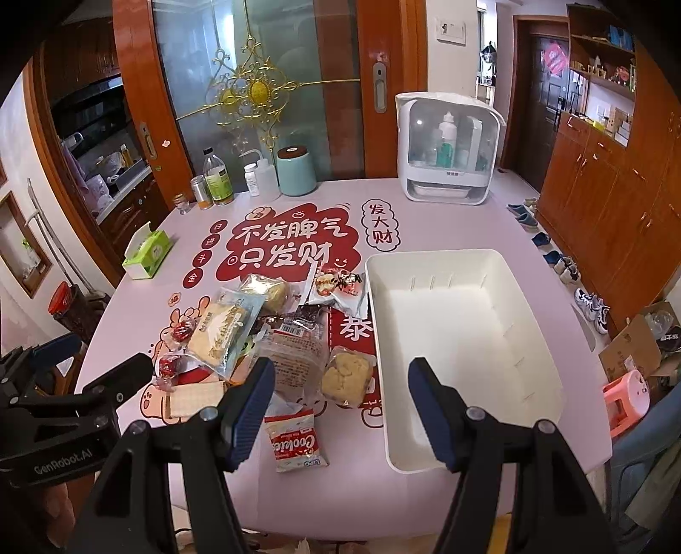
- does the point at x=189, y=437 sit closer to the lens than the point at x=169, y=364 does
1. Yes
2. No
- 1. Yes
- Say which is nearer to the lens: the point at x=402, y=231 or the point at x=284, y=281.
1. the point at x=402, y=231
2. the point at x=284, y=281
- 2. the point at x=284, y=281
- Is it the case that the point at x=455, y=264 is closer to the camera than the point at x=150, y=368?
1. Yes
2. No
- 2. No
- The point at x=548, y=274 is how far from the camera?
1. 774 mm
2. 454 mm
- 2. 454 mm
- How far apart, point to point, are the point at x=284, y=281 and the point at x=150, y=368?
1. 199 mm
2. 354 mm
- 2. 354 mm
